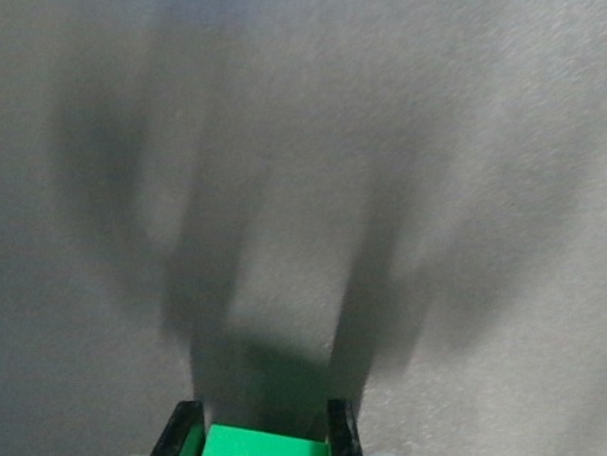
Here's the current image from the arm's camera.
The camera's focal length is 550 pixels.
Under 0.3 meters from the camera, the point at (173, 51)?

yes

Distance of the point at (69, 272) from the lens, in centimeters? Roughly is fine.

16 centimeters

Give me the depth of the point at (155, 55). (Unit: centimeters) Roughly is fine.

14 centimeters

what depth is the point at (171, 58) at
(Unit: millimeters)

144 millimeters

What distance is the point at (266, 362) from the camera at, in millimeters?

160 millimeters

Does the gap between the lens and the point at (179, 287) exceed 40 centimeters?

no

